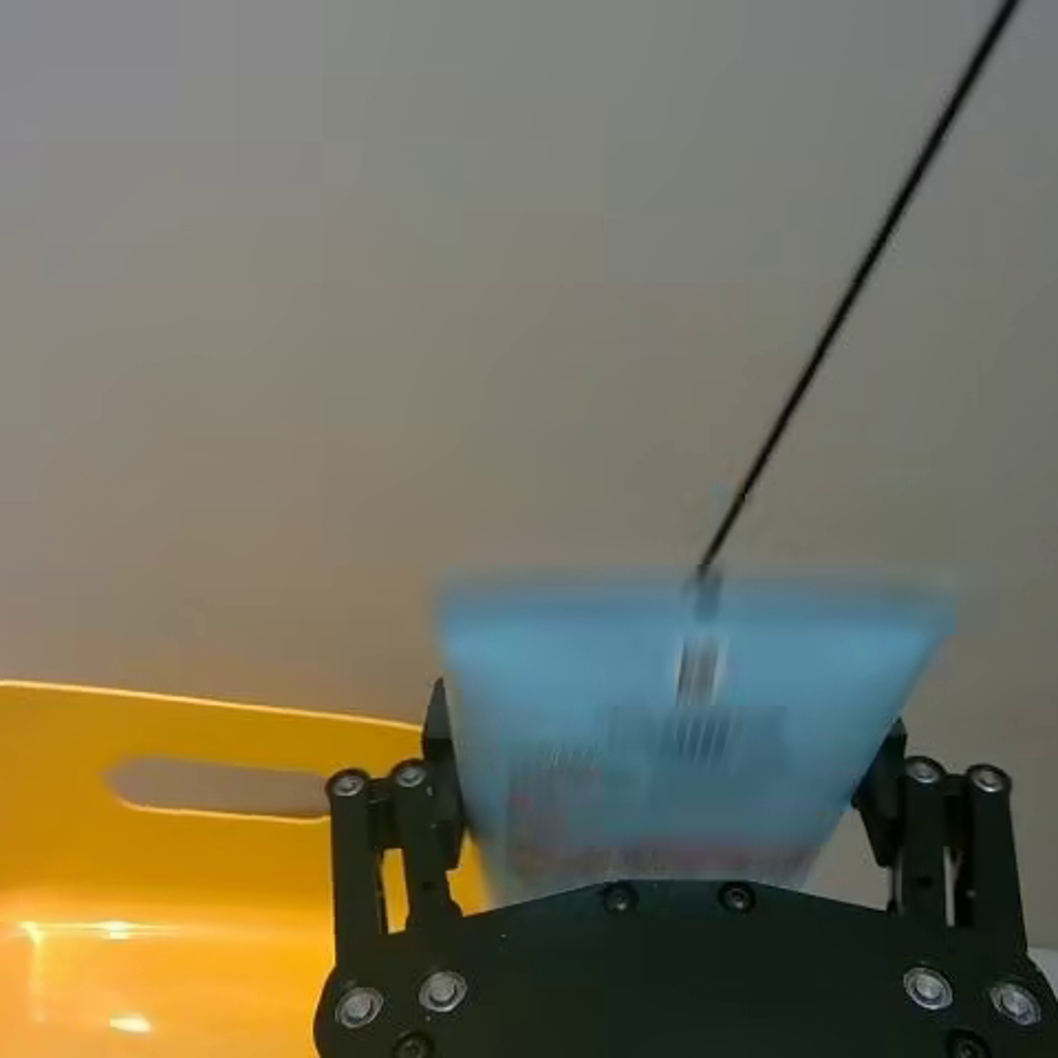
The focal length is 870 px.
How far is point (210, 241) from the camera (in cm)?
21.6
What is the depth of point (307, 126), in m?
0.200
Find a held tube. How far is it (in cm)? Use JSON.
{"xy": [735, 660], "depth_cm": 12.3}
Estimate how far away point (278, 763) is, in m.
0.305
